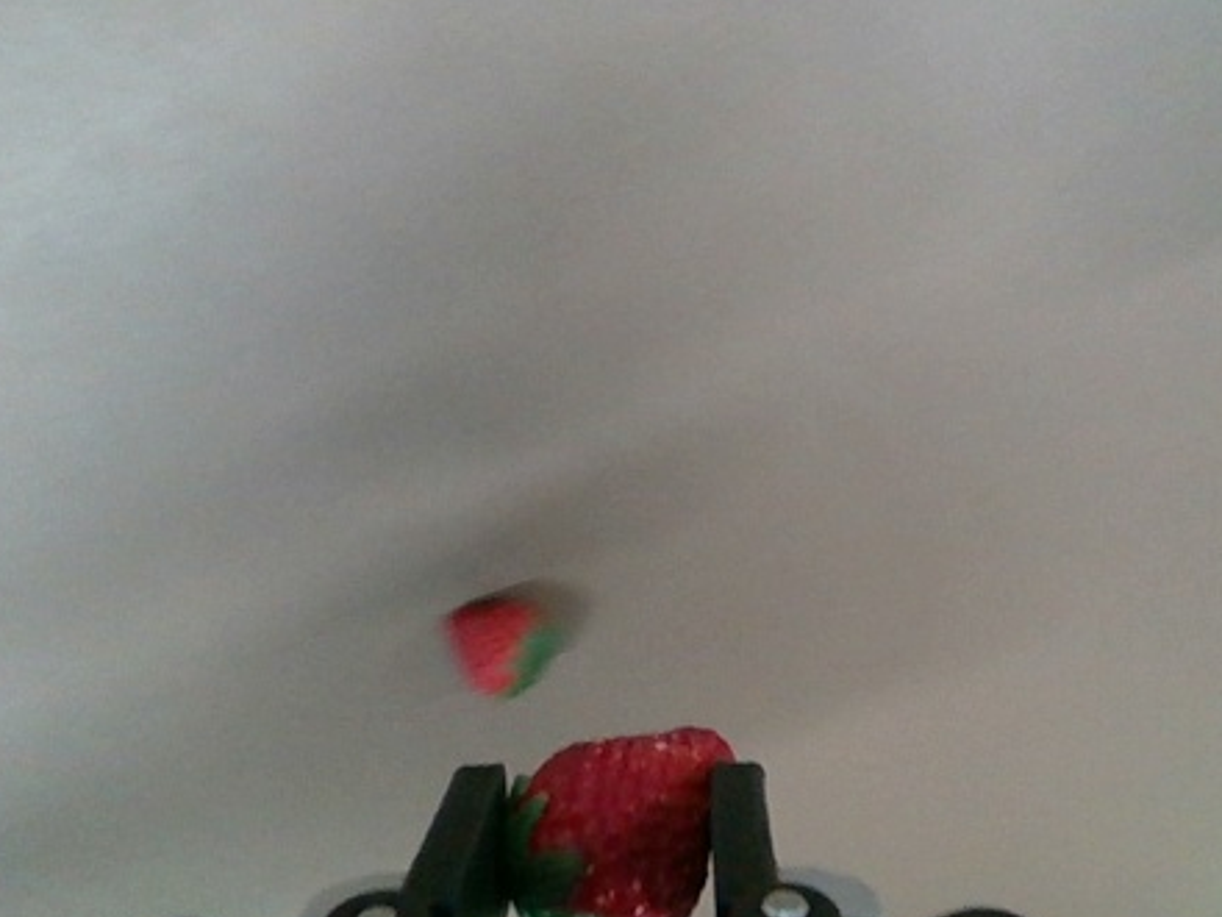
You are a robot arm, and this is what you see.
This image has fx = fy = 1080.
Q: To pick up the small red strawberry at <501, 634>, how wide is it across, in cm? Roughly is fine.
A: 3 centimeters
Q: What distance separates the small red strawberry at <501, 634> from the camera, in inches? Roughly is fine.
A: 14 inches
